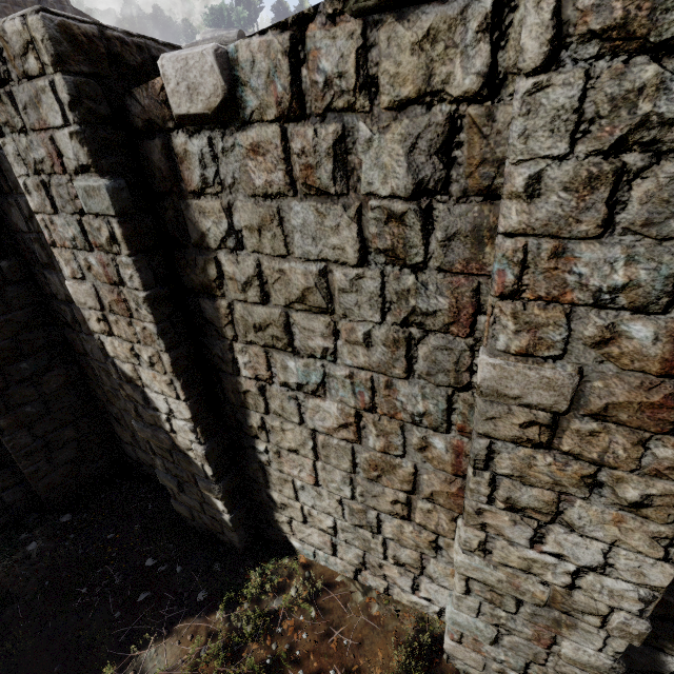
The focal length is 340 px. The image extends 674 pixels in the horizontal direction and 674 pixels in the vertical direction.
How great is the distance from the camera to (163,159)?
2861mm

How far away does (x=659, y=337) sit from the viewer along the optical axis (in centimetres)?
160

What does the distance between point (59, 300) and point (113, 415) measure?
7.16ft

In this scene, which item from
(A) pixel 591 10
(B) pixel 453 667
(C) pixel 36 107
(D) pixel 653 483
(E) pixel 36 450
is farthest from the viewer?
(E) pixel 36 450

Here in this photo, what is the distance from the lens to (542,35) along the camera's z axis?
4.29 ft

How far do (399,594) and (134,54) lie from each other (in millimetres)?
6540

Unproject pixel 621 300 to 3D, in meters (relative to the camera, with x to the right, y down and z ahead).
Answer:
(1.35, -0.17, 1.60)

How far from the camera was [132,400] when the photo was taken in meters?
4.36

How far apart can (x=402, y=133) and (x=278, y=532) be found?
17.8 feet

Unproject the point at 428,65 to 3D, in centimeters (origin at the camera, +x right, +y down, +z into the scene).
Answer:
(49, -146, 182)

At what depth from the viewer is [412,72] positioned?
73.2 inches

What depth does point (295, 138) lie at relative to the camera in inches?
90.7

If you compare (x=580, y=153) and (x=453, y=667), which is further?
(x=453, y=667)

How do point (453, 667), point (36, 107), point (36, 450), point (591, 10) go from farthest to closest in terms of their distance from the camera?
point (36, 450), point (453, 667), point (36, 107), point (591, 10)

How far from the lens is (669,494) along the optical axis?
75.9 inches

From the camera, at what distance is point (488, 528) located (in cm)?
266

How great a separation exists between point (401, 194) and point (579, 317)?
1.25m

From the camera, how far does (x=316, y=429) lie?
3639mm

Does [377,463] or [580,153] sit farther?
[377,463]

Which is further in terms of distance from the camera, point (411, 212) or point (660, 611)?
point (660, 611)

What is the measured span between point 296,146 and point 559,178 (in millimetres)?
1635

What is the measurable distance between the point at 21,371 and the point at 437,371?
6115mm

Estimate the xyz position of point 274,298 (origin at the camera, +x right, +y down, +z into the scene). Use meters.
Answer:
(-0.57, -0.35, 3.04)
